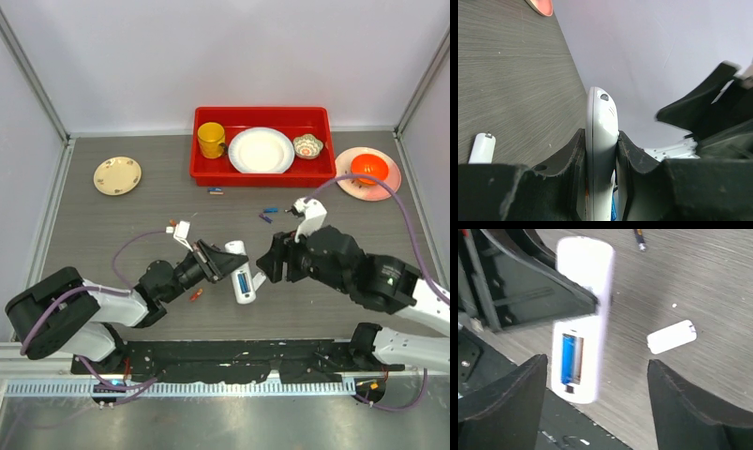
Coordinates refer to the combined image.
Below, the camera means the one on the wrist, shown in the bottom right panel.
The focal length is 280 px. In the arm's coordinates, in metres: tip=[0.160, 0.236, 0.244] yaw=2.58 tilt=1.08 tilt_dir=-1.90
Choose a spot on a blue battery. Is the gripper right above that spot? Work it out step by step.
Blue battery: pixel (568, 360)
Spot straight below the gripper: (669, 370)
Error right in the image ≈ -0.056 m
Error up in the image ≈ 0.006 m
Image right, in the arm's axes = (cos(yaw), sin(yaw)) = (cos(2.58), sin(2.58)) = (-0.846, 0.533)
Image up, in the arm's axes = (-sin(yaw), cos(yaw)) = (-0.533, -0.846)
Move = error right * image right + error up * image up = -0.056 * (-0.846, 0.533) + 0.006 * (-0.533, -0.846) = (0.044, -0.035) m
New position = tip + move = (0.160, 0.236) + (0.044, -0.035) = (0.204, 0.201) m
Length of the move = sqrt(0.044^2 + (-0.035)^2) = 0.056 m
Lined up (within 0.02 m)? 0.056 >= 0.02, so no
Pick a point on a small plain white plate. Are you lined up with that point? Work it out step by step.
Small plain white plate: pixel (672, 337)
Spot straight below the gripper: (669, 370)
Error right in the image ≈ 0.005 m
Error up in the image ≈ 0.040 m
Image right, in the arm's axes = (cos(yaw), sin(yaw)) = (cos(2.58), sin(2.58)) = (-0.846, 0.533)
Image up, in the arm's axes = (-sin(yaw), cos(yaw)) = (-0.533, -0.846)
Move = error right * image right + error up * image up = 0.005 * (-0.846, 0.533) + 0.040 * (-0.533, -0.846) = (-0.026, -0.031) m
New position = tip + move = (0.160, 0.236) + (-0.026, -0.031) = (0.134, 0.205) m
Length of the move = sqrt((-0.026)^2 + (-0.031)^2) = 0.040 m
Lined up (within 0.02 m)? 0.040 >= 0.02, so no
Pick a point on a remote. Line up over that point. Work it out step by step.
Remote: pixel (585, 281)
Spot straight below the gripper: (669, 370)
Error right in the image ≈ -0.029 m
Error up in the image ≈ 0.063 m
Image right, in the arm's axes = (cos(yaw), sin(yaw)) = (cos(2.58), sin(2.58)) = (-0.846, 0.533)
Image up, in the arm's axes = (-sin(yaw), cos(yaw)) = (-0.533, -0.846)
Move = error right * image right + error up * image up = -0.029 * (-0.846, 0.533) + 0.063 * (-0.533, -0.846) = (-0.009, -0.069) m
New position = tip + move = (0.160, 0.236) + (-0.009, -0.069) = (0.151, 0.167) m
Length of the move = sqrt((-0.009)^2 + (-0.069)^2) = 0.070 m
Lined up to begin with (within 0.02 m)? 0.070 >= 0.02, so no
